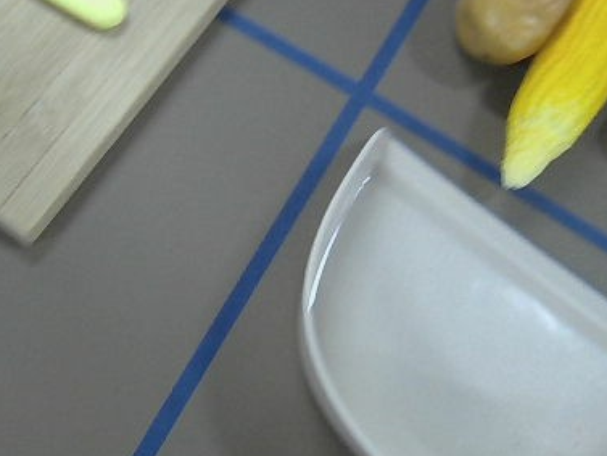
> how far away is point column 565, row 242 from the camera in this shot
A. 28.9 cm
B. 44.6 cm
B. 44.6 cm
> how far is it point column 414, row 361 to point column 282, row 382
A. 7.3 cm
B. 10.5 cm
A. 7.3 cm
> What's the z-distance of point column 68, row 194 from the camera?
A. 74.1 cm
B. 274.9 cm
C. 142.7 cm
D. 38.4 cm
D. 38.4 cm
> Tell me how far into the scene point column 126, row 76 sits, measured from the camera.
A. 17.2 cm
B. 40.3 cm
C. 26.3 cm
B. 40.3 cm
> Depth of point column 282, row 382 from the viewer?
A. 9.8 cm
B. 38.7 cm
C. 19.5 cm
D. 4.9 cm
B. 38.7 cm
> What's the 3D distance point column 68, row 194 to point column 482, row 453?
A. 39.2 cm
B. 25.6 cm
B. 25.6 cm
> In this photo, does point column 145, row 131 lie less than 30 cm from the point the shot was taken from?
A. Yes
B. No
B. No
